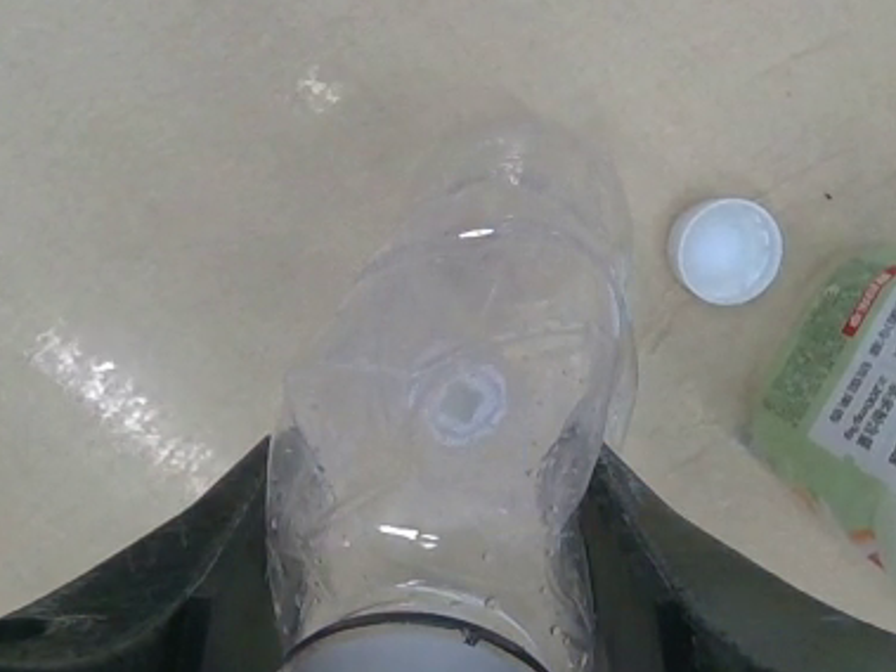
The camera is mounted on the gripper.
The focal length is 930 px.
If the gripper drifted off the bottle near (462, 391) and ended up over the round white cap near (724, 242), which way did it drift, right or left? right
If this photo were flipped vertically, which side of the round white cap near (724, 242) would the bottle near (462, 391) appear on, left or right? left
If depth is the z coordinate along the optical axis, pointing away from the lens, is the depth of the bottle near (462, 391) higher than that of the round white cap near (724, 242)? no
